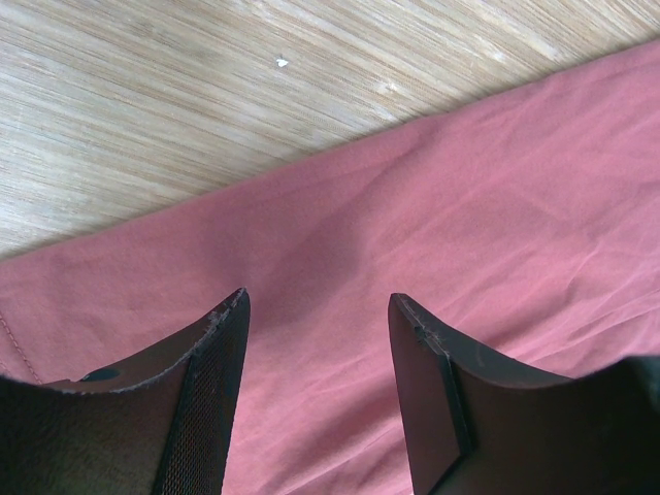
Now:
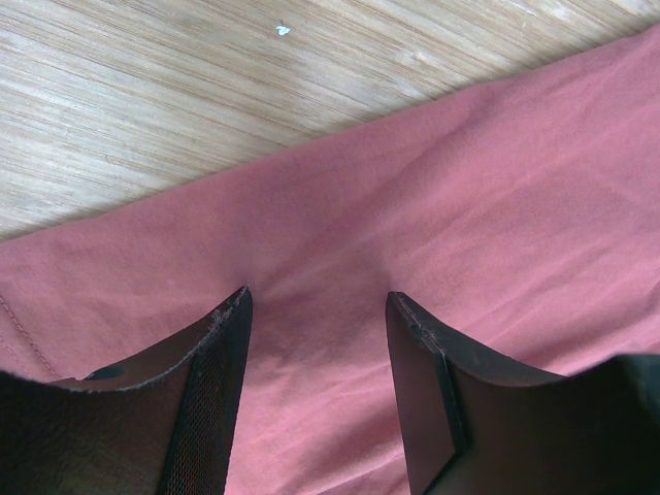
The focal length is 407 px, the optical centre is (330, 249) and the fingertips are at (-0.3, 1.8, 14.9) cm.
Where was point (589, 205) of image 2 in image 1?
[517, 217]
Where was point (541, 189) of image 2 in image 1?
[481, 204]
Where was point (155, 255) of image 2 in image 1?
[149, 265]
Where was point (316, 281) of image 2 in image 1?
[297, 288]
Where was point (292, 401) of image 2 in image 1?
[275, 403]
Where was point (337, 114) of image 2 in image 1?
[327, 134]
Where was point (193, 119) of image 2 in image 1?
[203, 135]
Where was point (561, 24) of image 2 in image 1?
[499, 65]
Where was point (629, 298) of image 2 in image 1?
[552, 293]
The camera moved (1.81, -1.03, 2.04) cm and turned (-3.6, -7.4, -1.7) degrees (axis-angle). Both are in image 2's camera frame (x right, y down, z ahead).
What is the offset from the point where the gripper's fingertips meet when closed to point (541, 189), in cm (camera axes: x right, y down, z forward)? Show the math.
Same point in image 1: (481, 204)
Lens distortion: too large to triangulate
Depth: about 16.0 cm
Right of the camera = (x - centre x) * depth / focal length = (541 - 330) * 16.0 / 407 = 8.3 cm
Down from the camera = (y - centre y) * depth / focal length = (189 - 249) * 16.0 / 407 = -2.4 cm
From the fingertips = (right, down, depth) - fingertips = (8.3, -2.4, 16.0) - (-0.3, 1.8, 14.9) = (8.6, -4.2, 1.1) cm
Between the fingers? no
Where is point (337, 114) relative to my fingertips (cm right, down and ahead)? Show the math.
Same point in image 1: (327, 134)
Lens distortion: small
Corrected for the turn = (327, 134) rotated by (3.6, 7.4, 1.7) degrees = (384, 106)
Shift in x = 384 - 337 = 47 px
Pixels from centre = 384 - 330 = 54 px
Depth = (focal length * move right - pixels from centre * move ahead) / shift = (407 * 1.81 - 54 * 2.04) / 47 = (736.67 - 110.16) / 47 = 626.51 / 47 = 13.3 cm
Right of the camera = (x - centre x) * depth / focal length = (337 - 330) * 13.3 / 407 = 0.2 cm
Down from the camera = (y - centre y) * depth / focal length = (114 - 249) * 13.3 / 407 = -4.4 cm
From the fingertips = (right, down, depth) - fingertips = (0.2, -4.4, 13.3) - (-0.3, 1.8, 14.9) = (0.5, -6.2, -1.6) cm
Between the fingers? no
